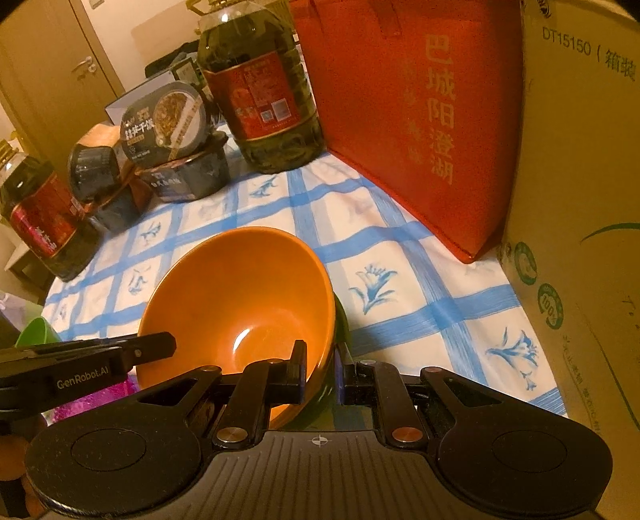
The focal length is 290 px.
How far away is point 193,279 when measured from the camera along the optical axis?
20.0 centimetres

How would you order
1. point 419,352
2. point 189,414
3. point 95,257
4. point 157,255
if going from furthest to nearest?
1. point 95,257
2. point 157,255
3. point 419,352
4. point 189,414

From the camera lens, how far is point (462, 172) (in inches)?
8.96

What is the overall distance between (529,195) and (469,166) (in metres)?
0.057

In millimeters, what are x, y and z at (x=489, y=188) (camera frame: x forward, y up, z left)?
(218, 75, -146)

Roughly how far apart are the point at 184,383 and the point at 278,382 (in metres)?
0.030

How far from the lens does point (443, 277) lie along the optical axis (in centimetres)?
28.7

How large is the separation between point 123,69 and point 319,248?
1755 millimetres

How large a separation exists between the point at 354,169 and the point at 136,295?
1.248 feet

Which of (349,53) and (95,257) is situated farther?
(95,257)

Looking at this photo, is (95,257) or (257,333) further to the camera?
(95,257)

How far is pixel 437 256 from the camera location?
0.304 metres

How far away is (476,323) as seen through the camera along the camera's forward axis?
24.7cm

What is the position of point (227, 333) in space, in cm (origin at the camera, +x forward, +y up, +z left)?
(21.3, -4.2, 6.7)

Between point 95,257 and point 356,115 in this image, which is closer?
point 356,115

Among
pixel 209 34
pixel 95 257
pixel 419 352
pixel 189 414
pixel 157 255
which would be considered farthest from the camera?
pixel 95 257

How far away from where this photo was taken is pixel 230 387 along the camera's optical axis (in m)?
0.087

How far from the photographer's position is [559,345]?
18.6 cm

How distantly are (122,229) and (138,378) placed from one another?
19.27 inches

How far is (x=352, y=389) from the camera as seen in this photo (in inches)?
3.54

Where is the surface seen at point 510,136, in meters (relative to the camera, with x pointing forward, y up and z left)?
(0.177, 0.108, -0.148)

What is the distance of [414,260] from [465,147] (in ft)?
0.438

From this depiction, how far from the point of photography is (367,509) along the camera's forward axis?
0.037 meters
